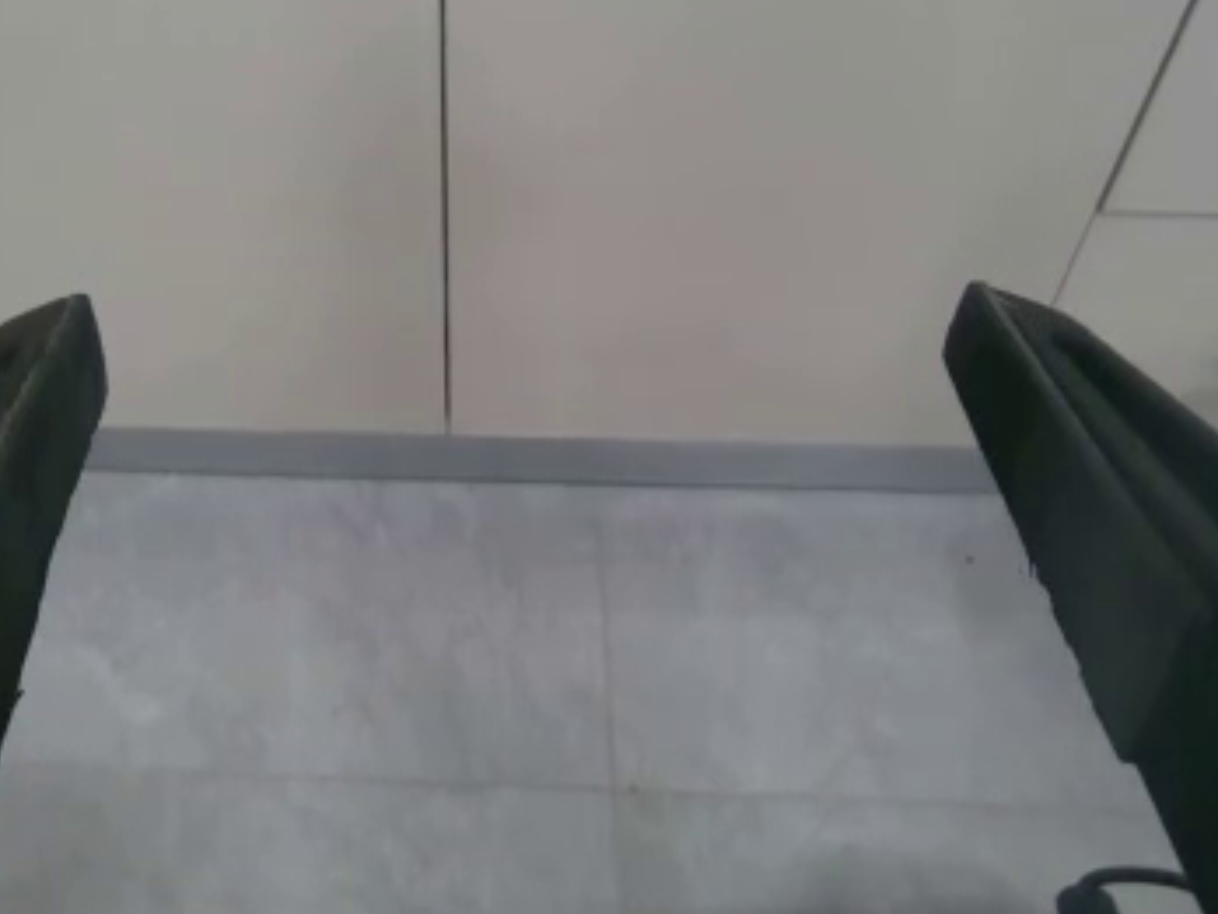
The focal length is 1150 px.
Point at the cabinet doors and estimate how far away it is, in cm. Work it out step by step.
Location: (803, 54)
Opposite edges: (449, 91), (1146, 91)
Size in pixels = 1146 − 449 = 697 px
True size ≈ 42.2 cm
Depth = focal length × true size ÷ size in pixels = 1150 × 42.2 ÷ 697 = 69.6 cm
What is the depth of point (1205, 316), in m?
0.80
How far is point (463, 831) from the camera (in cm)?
79.7
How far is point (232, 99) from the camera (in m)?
0.71
